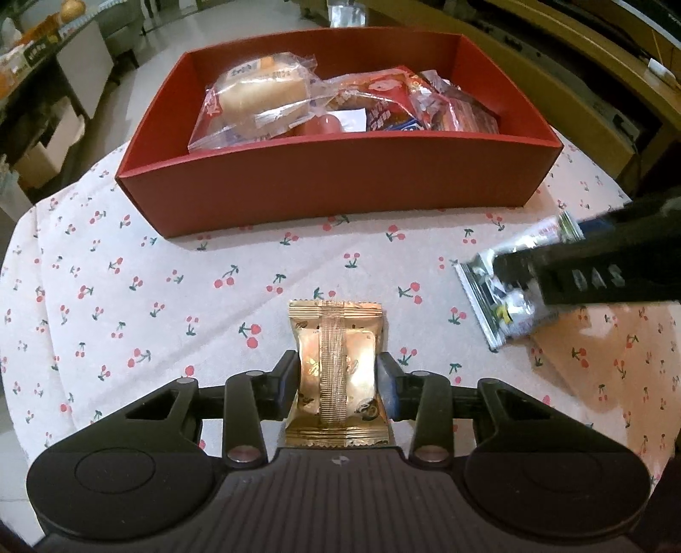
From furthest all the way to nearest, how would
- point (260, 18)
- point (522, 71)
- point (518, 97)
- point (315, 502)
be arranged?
point (260, 18), point (522, 71), point (518, 97), point (315, 502)

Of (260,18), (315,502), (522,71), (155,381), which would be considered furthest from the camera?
(260,18)

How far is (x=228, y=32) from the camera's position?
1.082 m

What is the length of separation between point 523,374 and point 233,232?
210 millimetres

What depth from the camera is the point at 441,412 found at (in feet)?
0.255

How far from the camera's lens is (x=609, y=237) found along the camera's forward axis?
0.286 feet

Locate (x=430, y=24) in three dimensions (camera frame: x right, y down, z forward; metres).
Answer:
(0.154, -0.448, 0.388)

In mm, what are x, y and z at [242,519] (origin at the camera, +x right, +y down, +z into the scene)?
(-16, 39, 41)

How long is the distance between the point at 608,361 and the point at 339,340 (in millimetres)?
197

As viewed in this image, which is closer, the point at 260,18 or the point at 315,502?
the point at 315,502

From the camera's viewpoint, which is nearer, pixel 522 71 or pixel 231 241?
pixel 231 241

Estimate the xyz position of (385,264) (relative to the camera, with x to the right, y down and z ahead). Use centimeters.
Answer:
(2.8, -1.4, 19.7)

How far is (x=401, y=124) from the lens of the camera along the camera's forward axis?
205 mm

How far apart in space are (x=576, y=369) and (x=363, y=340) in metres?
0.148

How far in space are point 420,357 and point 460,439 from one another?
5.3cm

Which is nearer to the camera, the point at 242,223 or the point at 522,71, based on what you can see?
the point at 242,223

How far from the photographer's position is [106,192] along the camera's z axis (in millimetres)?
232

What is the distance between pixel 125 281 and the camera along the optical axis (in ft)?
0.634

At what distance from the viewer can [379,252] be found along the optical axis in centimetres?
20.0

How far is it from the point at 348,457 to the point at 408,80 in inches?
10.79

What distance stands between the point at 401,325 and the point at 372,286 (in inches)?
1.16

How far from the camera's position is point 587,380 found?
16.0 cm

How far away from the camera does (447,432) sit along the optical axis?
68 mm
